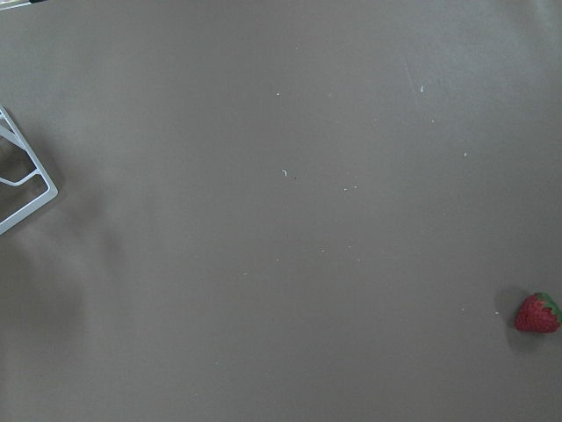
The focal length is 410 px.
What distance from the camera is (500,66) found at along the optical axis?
0.42 meters

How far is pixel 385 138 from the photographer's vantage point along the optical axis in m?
0.41

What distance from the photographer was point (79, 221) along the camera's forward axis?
15.57 inches

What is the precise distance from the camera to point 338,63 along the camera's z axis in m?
0.43

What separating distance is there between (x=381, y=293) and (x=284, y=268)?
89mm

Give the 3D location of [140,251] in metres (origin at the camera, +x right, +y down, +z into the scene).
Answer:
(-0.133, 0.036, 0.385)

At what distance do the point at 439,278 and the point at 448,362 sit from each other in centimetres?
7.2

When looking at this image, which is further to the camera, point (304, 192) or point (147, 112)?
point (147, 112)

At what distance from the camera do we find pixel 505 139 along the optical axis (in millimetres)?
399

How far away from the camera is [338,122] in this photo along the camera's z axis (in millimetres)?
411

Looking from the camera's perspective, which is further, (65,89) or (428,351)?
(65,89)

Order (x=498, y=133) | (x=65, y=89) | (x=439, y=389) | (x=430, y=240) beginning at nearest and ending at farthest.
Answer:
(x=439, y=389)
(x=430, y=240)
(x=498, y=133)
(x=65, y=89)

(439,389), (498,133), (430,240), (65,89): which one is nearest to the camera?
(439,389)

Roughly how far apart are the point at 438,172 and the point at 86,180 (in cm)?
34.6

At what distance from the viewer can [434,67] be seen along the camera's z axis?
16.66 inches

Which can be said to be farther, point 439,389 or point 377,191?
point 377,191

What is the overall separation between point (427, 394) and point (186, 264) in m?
0.24

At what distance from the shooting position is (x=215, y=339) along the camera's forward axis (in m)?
0.36

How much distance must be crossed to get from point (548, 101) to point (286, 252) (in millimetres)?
303

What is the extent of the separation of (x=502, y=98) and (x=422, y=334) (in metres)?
0.25

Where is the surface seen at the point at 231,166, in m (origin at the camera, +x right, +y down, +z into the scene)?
(-0.049, -0.046, 0.404)

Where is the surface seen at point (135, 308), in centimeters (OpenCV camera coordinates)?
(-13.3, 8.6, 37.2)

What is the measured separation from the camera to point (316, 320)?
0.36 m
